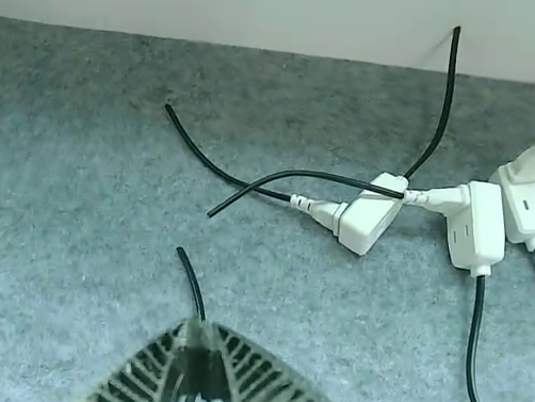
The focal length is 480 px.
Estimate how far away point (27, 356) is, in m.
0.30
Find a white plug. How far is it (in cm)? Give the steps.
Pixel: (470, 207)
Edge pixels: (451, 189), (463, 268)
Span in the image = sqrt((463 - 451)^2 + (268 - 189)^2) = 80 px
Real span ≈ 4.9 cm
Depth = focal length * real span / span in the image = 480 * 4.9 / 80 = 29.4 cm
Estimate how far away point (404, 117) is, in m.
0.36
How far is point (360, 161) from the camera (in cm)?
34.5
